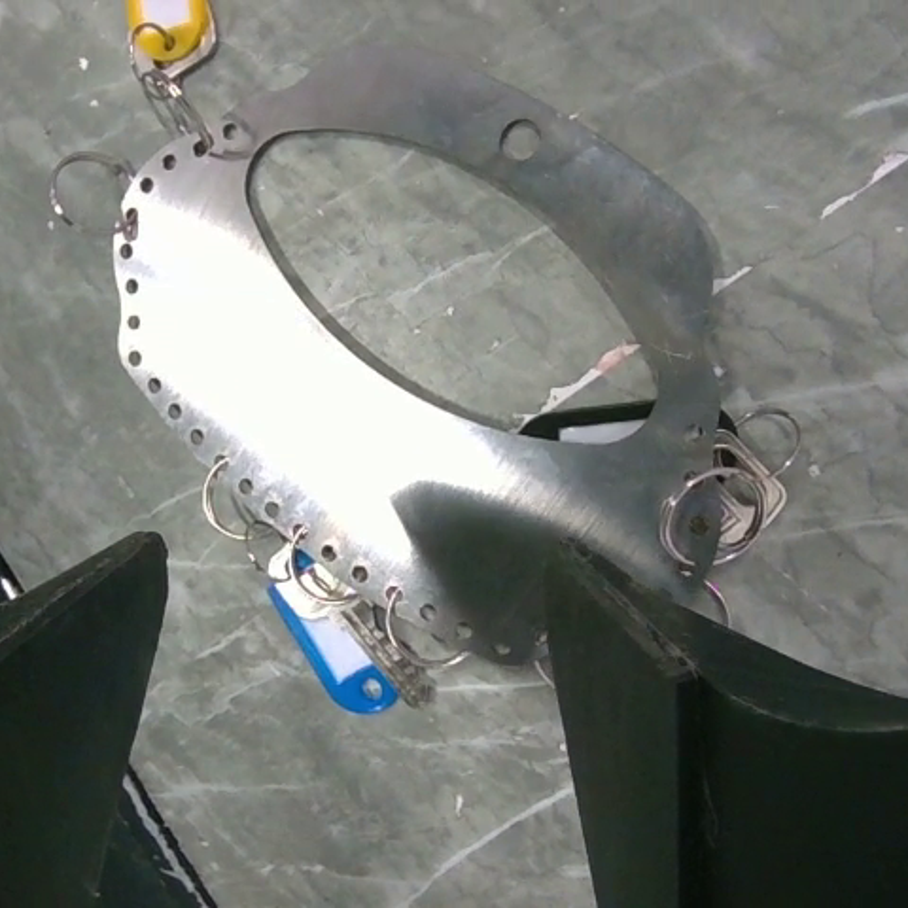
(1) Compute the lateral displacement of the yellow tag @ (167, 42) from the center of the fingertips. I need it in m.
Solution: left: 0.051 m
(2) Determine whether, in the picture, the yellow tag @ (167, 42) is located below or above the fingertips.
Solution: above
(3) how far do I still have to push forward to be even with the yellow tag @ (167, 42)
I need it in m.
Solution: approx. 0.133 m
